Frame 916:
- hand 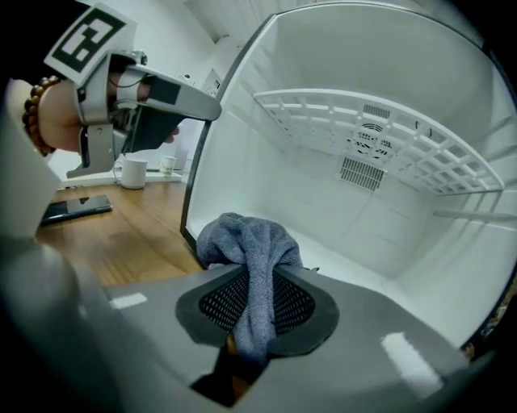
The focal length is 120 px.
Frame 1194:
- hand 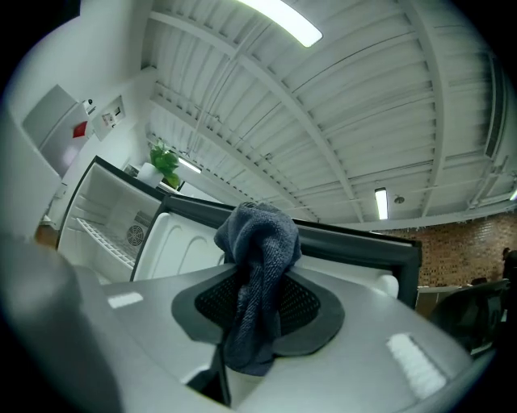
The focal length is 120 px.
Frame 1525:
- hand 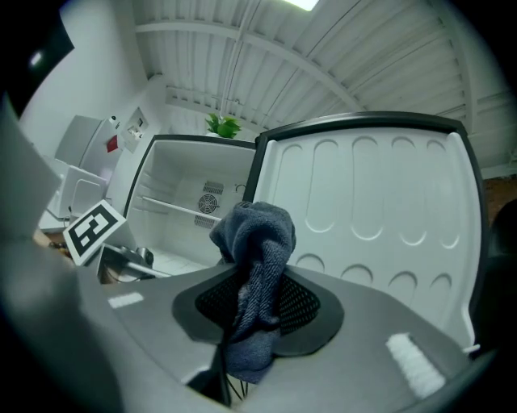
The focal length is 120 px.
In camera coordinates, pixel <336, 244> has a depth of 0.135 metres.
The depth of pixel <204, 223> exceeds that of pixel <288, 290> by 0.406 metres.
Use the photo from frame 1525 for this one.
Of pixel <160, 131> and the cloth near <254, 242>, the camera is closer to the cloth near <254, 242>.
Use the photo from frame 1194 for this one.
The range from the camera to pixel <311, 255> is 0.107 metres.
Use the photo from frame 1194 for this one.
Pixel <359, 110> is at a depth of 1.006 metres.
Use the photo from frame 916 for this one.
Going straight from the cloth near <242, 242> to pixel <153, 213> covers 0.273 metres.
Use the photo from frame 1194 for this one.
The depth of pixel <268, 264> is 0.080 metres.
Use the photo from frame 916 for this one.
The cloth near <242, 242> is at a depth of 0.101 metres.
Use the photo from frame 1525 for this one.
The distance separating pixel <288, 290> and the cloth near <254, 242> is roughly 0.043 metres.
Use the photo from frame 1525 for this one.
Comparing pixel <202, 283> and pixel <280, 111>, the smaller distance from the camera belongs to pixel <202, 283>.
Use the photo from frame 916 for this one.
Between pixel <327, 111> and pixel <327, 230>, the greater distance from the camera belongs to pixel <327, 230>.
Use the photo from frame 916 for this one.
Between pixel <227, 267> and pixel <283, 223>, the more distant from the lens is pixel <283, 223>.
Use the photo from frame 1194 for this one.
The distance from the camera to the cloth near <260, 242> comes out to 0.085 metres.
